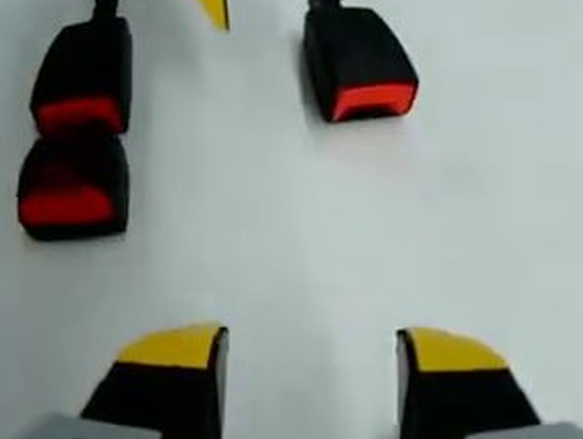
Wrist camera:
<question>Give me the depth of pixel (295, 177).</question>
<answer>Roughly 20.9 cm from the viewpoint.</answer>
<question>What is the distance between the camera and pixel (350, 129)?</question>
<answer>22.3 cm, roughly.</answer>
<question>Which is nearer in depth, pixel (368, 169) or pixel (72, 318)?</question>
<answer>Pixel (72, 318) is closer.</answer>
